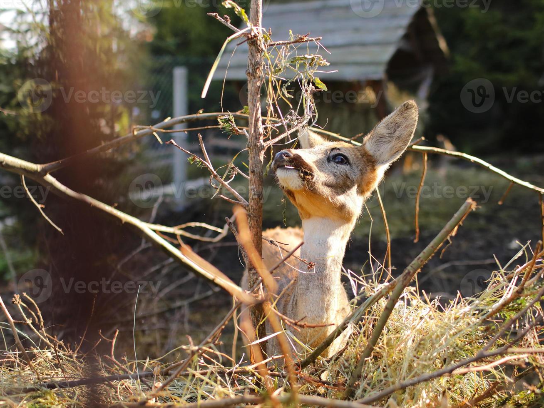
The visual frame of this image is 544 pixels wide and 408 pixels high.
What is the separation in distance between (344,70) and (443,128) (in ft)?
33.3

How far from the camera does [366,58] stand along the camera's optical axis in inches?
330

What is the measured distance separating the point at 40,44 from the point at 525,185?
14.4ft

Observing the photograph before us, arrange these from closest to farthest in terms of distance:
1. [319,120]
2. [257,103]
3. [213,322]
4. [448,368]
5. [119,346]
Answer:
[448,368]
[257,103]
[119,346]
[213,322]
[319,120]

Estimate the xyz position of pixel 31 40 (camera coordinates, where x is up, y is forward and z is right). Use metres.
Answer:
(1.70, 5.43, -2.50)

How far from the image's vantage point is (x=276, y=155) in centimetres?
256

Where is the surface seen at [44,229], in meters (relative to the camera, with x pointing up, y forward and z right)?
(-0.23, 4.74, -2.07)

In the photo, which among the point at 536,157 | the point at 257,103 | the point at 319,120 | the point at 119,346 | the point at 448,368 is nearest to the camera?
the point at 448,368

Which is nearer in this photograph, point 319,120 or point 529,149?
point 319,120

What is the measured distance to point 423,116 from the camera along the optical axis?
10.9 m

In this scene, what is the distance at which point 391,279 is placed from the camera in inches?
123

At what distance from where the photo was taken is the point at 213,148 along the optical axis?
11999 millimetres

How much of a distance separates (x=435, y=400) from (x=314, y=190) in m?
1.15

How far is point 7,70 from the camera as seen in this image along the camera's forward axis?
5685 mm

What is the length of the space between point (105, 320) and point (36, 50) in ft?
9.24

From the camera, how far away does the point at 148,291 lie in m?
5.25

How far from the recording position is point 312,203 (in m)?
2.76

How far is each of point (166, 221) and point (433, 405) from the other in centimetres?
557

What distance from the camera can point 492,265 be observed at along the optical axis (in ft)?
22.4

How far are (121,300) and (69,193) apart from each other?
165 cm

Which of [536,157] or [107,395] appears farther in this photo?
[536,157]

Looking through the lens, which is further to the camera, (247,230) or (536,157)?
(536,157)

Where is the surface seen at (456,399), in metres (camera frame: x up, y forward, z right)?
(-0.94, 2.44, 0.88)
